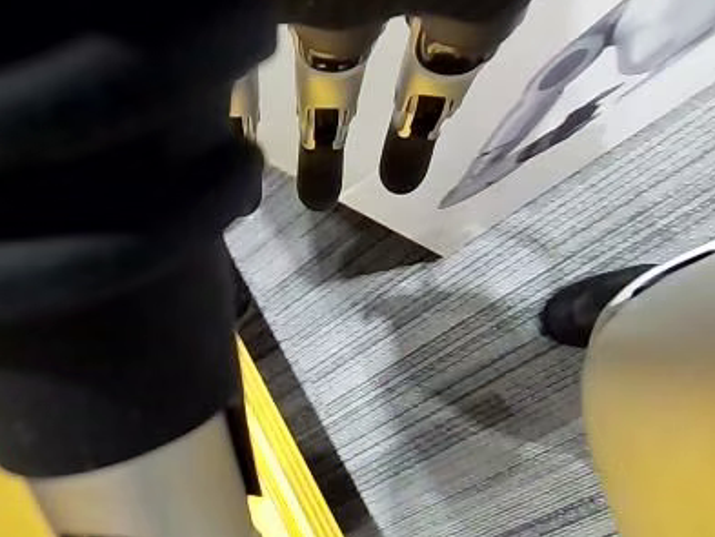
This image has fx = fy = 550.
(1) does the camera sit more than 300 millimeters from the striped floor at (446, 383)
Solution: yes
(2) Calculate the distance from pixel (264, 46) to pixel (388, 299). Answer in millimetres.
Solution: approximately 533 millimeters
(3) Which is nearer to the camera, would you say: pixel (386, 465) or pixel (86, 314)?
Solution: pixel (86, 314)
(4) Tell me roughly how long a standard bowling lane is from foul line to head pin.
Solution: About 18 metres (60 feet).
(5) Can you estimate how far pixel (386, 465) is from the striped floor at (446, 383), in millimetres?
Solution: approximately 113 millimeters
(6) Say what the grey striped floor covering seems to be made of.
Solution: It seems to be made of woven carpet fabric.
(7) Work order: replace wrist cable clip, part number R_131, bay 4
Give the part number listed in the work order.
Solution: R_131
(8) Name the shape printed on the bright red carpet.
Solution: The carpet is grey with dark stripes, not red.
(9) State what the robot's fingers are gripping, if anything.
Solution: Nothing that can be seen.
